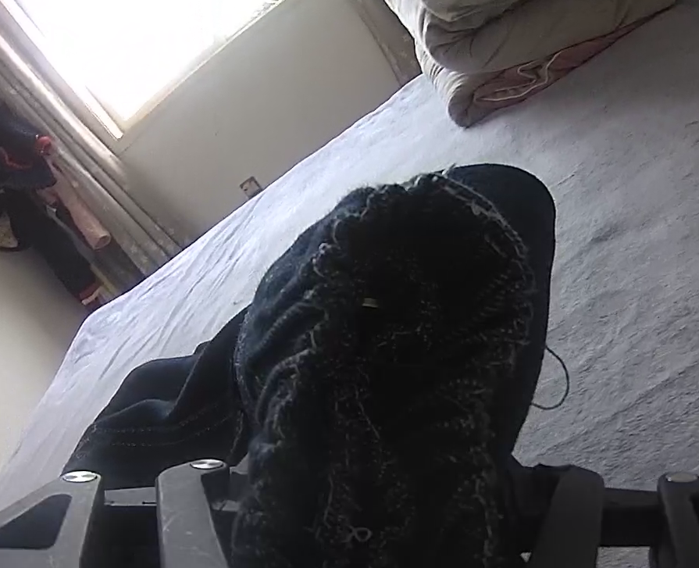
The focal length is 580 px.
- measured depth of the jeans at x=401, y=362: 0.3 feet
- point x=259, y=181 depth: 8.9 feet
- 3D dist point x=57, y=219 to the jeans at x=401, y=362: 9.0 feet
- closer one (point x=222, y=291, point x=522, y=91): point x=522, y=91
- point x=57, y=219 to point x=676, y=202 depth separation: 6.6 feet
- camera range to point x=68, y=324: 8.5 feet
- true distance point x=222, y=291 to point x=259, y=181: 5.4 feet
